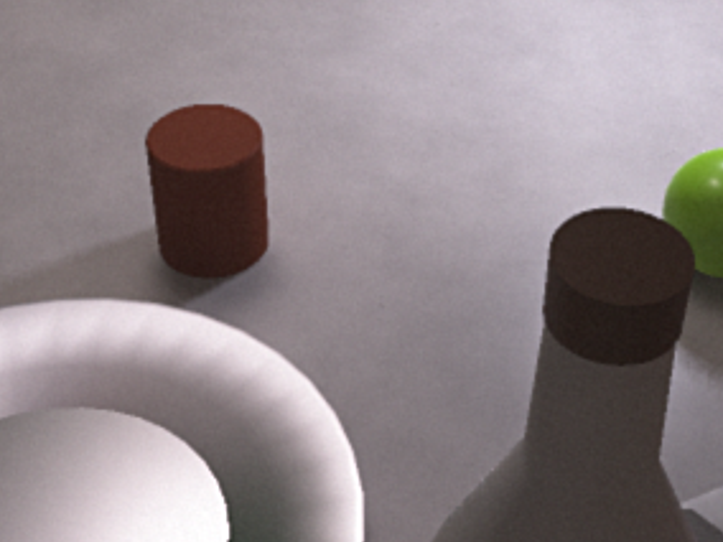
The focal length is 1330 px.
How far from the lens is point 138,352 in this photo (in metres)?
0.65

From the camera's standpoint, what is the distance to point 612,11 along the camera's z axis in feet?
2.96

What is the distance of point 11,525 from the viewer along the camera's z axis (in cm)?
59.0

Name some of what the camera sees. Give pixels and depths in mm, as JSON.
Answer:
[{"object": "cylinder", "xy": [210, 189], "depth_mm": 664}]

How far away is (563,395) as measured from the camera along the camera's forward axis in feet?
0.92

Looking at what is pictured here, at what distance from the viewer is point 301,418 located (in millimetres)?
613

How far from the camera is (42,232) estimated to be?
0.73 meters
